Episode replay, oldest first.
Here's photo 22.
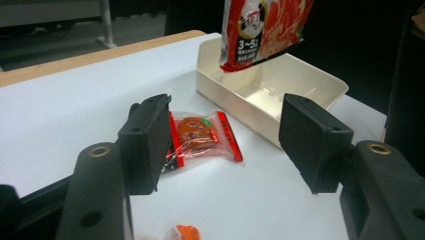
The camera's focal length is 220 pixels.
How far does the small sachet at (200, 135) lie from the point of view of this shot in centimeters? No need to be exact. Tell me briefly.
The depth is 30 cm.
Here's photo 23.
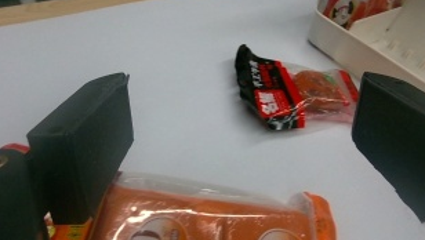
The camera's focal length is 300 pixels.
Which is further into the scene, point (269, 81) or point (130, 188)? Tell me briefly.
Point (269, 81) is deeper.
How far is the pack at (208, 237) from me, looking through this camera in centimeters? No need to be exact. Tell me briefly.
Somewhere near 20 cm.
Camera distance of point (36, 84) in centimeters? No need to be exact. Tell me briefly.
Estimated at 29 cm.
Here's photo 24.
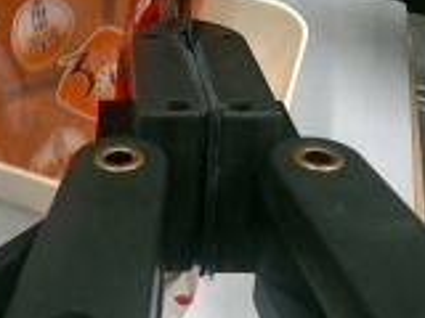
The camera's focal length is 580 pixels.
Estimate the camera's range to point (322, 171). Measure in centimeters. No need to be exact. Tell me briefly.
Around 8 cm.
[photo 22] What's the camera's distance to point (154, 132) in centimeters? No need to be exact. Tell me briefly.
Its depth is about 8 cm.
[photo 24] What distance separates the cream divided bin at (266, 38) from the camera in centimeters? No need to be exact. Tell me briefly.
Approximately 35 cm.
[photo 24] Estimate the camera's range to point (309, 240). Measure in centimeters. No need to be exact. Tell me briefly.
It's roughly 7 cm from the lens.
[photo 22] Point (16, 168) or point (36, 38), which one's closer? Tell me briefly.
That's point (16, 168).
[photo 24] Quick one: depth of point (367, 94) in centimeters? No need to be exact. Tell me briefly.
I'd estimate 44 cm.
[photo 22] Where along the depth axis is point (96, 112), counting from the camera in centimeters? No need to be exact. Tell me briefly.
The camera is 33 cm from point (96, 112).
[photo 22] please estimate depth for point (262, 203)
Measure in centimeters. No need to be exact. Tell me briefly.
It's roughly 27 cm from the lens.
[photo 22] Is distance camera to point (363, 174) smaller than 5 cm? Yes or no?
No.
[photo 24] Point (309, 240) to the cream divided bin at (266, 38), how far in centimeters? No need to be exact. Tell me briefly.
About 29 cm apart.
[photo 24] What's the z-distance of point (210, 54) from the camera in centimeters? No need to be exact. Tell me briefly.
11 cm or so.
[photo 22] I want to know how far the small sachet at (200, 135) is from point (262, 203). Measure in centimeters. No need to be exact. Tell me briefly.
Estimated: 12 cm.
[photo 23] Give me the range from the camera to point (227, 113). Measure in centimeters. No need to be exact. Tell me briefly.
Maybe 31 cm.
